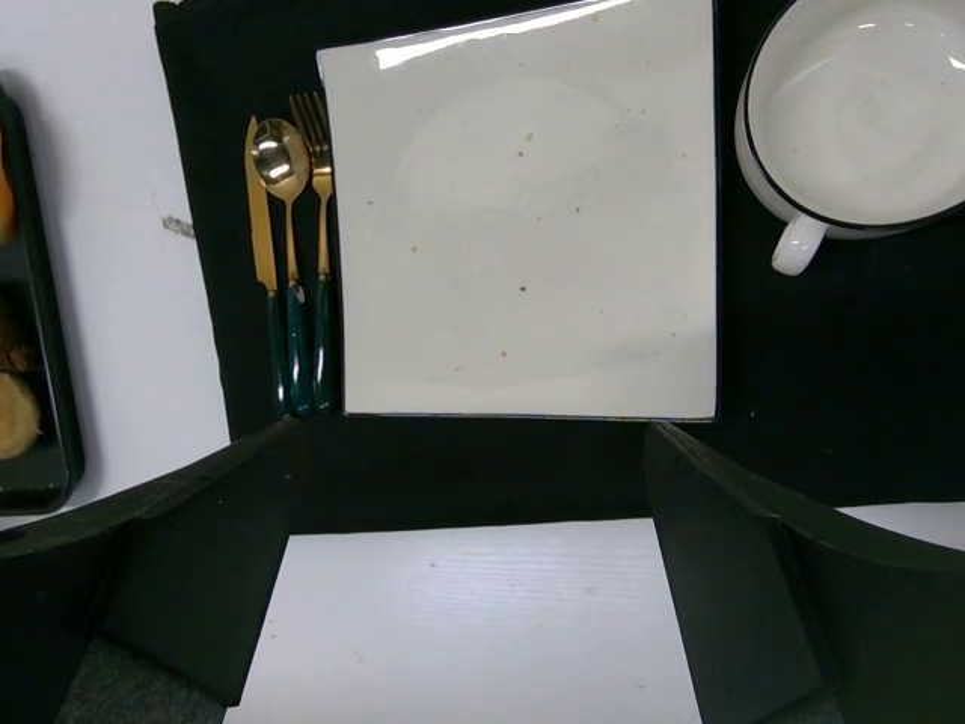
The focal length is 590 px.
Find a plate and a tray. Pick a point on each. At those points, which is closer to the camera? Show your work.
Plate: at (528, 157), depth ≈ 31.8 cm
Tray: at (38, 481), depth ≈ 48.2 cm
Comparison: 31.8 < 48.2
Closer: plate
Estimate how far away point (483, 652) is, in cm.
37.1
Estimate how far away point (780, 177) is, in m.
0.274
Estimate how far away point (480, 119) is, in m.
0.321
